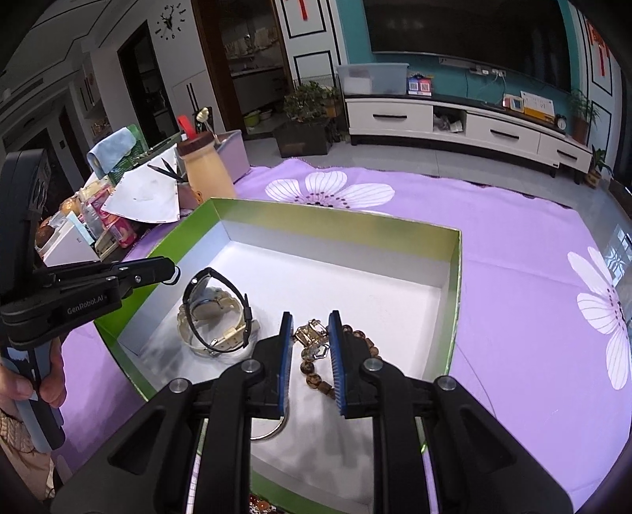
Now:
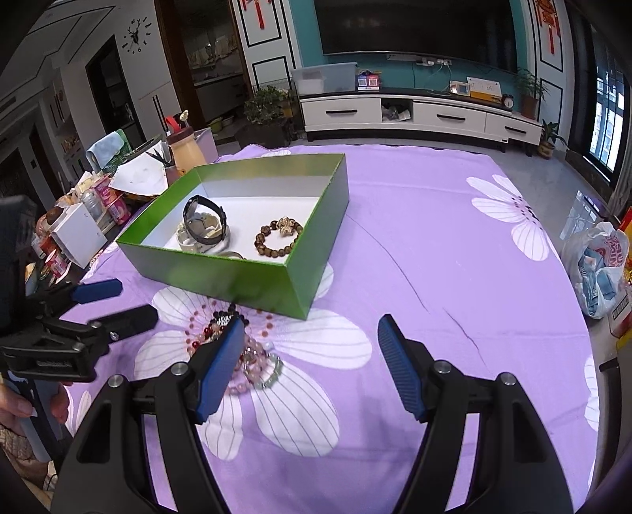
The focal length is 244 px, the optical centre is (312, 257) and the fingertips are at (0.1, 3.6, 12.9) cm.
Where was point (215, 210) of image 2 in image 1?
[236, 292]
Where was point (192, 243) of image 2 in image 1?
[199, 346]
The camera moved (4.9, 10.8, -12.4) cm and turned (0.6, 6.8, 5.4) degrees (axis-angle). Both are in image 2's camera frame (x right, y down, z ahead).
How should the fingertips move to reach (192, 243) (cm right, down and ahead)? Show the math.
In image 1: (199, 346)
Lens distortion: too large to triangulate
Depth ≈ 31.1 cm
Right of the camera ≈ -16.7 cm
Down from the camera ≈ -2.0 cm
Offset = (right, down, depth) − fingertips = (-16.7, -2.0, 31.1) − (0.1, 3.6, 12.9) = (-16.8, -5.6, 18.2) cm
Between the fingers? no
